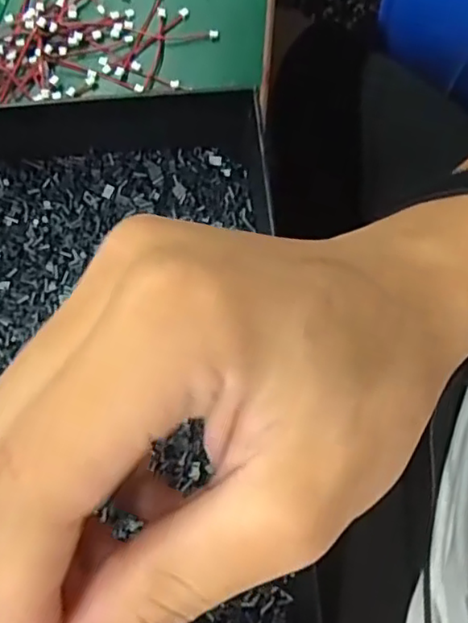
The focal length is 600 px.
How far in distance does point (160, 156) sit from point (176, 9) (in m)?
0.104

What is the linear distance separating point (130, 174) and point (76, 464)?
19.4 cm

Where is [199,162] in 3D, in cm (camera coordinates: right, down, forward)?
(-1.7, -7.1, 28.0)

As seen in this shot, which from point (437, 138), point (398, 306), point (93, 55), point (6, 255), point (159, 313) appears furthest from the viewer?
point (437, 138)

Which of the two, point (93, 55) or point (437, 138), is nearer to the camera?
point (93, 55)

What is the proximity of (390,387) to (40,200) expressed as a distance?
0.200 m

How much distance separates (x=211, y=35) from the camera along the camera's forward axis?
31.4 cm

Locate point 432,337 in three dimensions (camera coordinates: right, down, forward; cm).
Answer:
(4.6, 0.6, 13.9)

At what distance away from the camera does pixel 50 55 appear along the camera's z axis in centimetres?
31.5

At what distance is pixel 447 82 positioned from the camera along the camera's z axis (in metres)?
0.526

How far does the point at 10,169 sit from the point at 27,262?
0.046 metres

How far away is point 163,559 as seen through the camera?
12.3 cm

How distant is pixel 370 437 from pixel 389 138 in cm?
41.9

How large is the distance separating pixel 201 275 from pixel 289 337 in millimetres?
20

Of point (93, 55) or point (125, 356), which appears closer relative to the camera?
point (125, 356)

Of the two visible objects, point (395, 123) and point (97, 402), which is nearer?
point (97, 402)

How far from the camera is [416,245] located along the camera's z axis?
156 millimetres

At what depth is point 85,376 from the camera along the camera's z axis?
0.105m

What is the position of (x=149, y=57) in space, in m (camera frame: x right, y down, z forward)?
(-0.047, -0.141, 0.316)

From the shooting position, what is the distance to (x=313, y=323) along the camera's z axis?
0.380ft

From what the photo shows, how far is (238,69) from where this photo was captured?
0.321 meters

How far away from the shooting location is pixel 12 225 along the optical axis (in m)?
0.270

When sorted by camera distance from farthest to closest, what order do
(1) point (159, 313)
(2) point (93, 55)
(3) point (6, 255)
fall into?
(2) point (93, 55) → (3) point (6, 255) → (1) point (159, 313)
